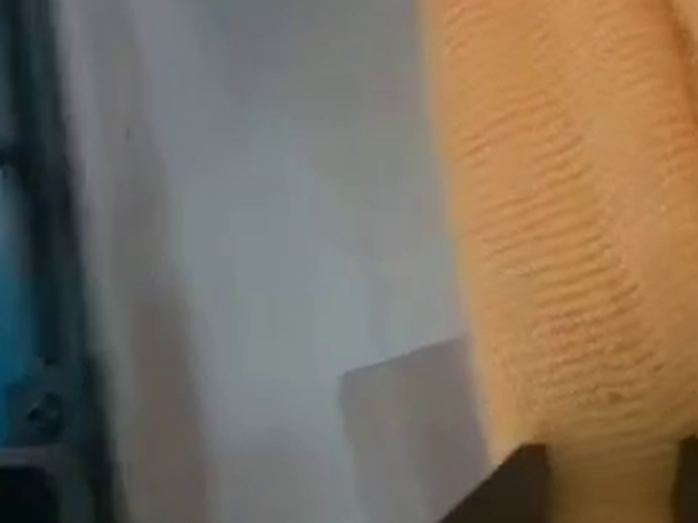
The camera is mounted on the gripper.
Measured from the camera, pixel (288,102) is 6in away.
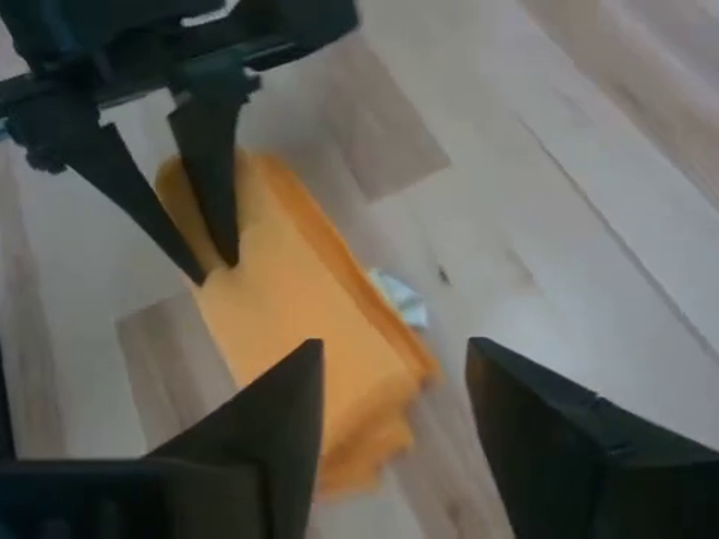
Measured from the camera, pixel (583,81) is 10in away.
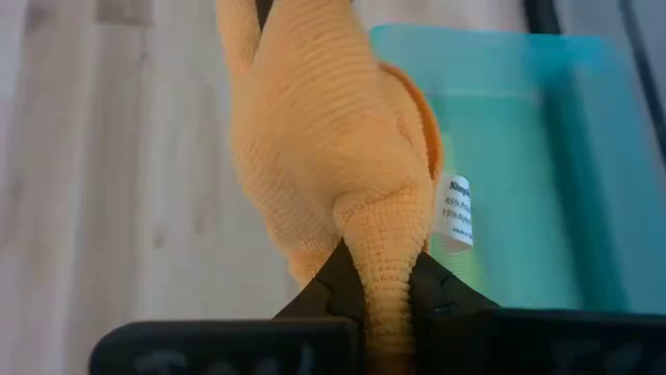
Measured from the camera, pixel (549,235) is 10in away.
